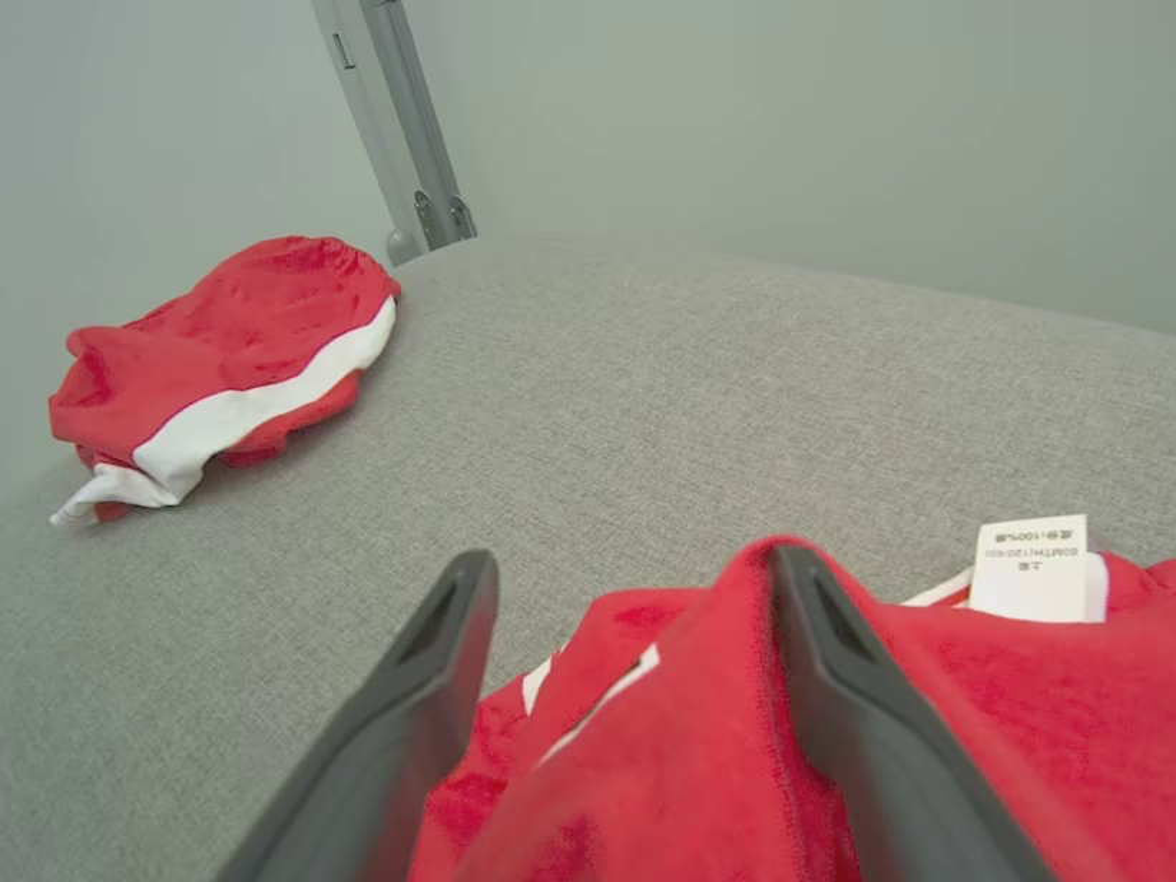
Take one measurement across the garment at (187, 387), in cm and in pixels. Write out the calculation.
Real size ≈ 18.6 cm
Edge pixels: (73, 443), (398, 286)
Size in pixels = sqrt((398 - 73)^2 + (443 - 286)^2) = 361 px
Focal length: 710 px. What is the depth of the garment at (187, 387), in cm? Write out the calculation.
Distance = focal length * real size / size in pixels = 710 * 18.6 / 361 = 36.6 cm
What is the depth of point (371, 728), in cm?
7.6
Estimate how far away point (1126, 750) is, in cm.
14.4
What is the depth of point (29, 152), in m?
0.584
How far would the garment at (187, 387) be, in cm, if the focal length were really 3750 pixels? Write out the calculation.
Distance = focal length * real size / size in pixels = 3750 * 18.6 / 361 = 193.2 cm
